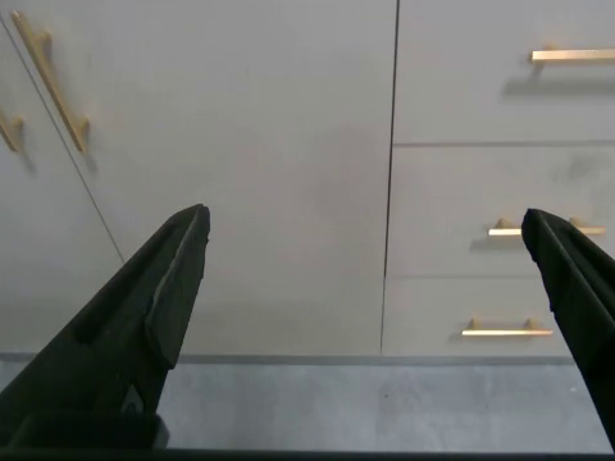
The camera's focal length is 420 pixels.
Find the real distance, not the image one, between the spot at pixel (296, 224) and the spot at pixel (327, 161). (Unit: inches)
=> Around 4.0 inches.
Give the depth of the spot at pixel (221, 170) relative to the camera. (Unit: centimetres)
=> I'd estimate 49.1 centimetres.
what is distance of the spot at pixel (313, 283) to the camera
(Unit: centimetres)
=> The camera is 61.1 centimetres from the spot at pixel (313, 283).
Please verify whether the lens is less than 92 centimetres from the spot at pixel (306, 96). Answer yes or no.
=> yes
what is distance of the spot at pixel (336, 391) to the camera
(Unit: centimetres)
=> The camera is 81.4 centimetres from the spot at pixel (336, 391).
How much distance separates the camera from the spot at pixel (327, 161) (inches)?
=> 18.5 inches.
